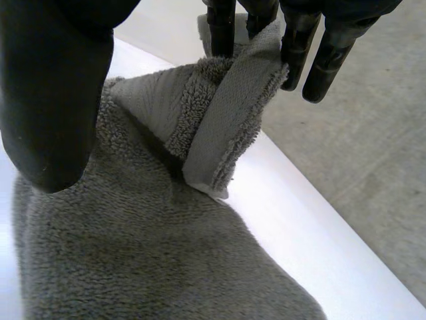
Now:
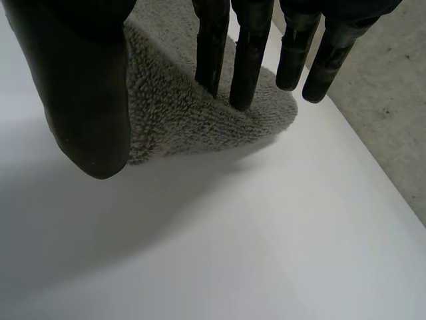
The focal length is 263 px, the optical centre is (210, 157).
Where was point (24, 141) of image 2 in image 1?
out of view
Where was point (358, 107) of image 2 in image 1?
[398, 252]
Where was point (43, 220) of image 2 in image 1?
out of view
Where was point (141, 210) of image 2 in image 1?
out of view
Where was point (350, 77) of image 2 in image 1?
[380, 218]
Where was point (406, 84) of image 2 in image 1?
out of view
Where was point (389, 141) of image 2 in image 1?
out of view
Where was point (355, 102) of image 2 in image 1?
[392, 246]
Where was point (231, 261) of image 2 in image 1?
out of view
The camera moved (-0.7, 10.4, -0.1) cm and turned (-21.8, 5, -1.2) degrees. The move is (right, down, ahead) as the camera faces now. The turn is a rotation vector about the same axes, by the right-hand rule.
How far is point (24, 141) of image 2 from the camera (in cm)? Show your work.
In image 1: out of view, so can't triangulate
Estimated depth ≈ 23.2 cm
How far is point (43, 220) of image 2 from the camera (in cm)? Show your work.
In image 1: out of view, so can't triangulate
Estimated depth ≈ 21.4 cm
